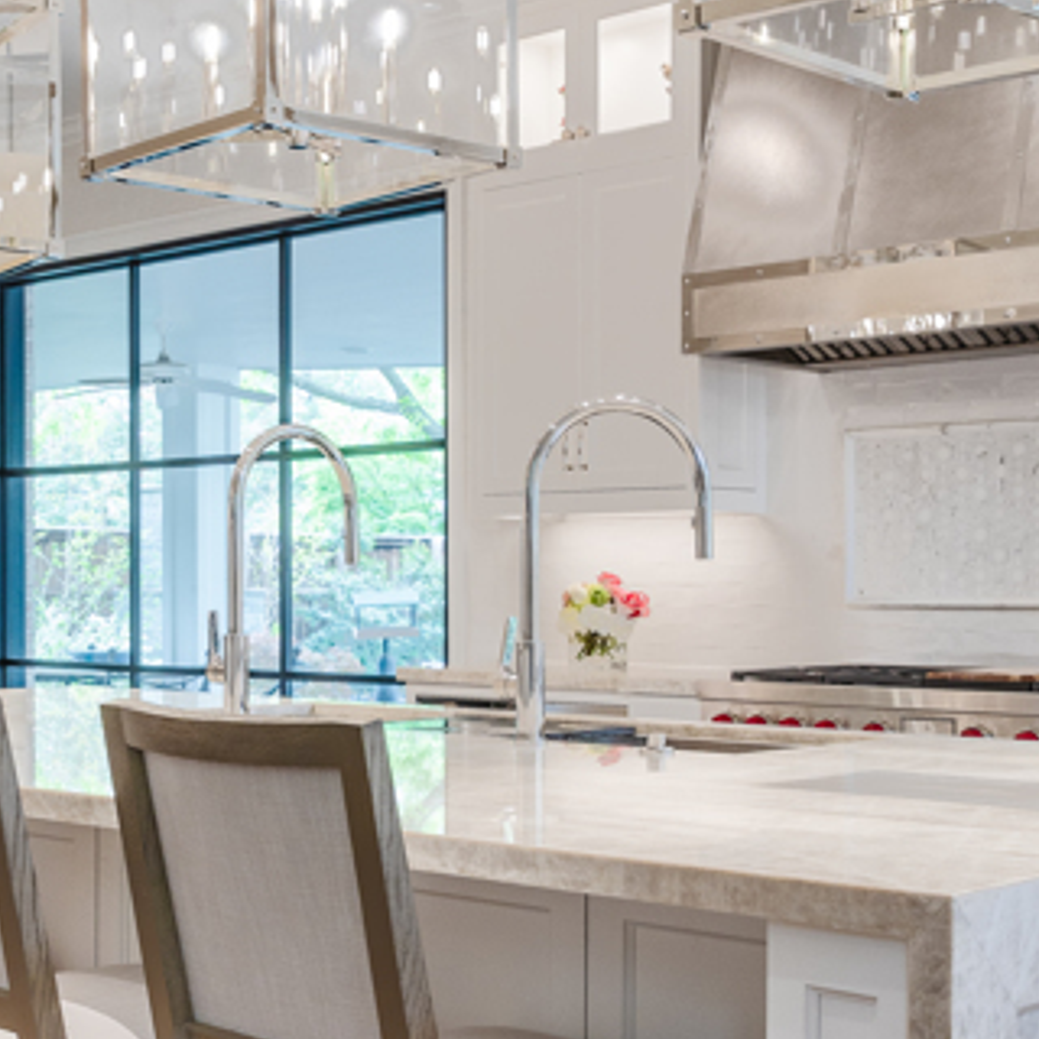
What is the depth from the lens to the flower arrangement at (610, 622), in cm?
584.0
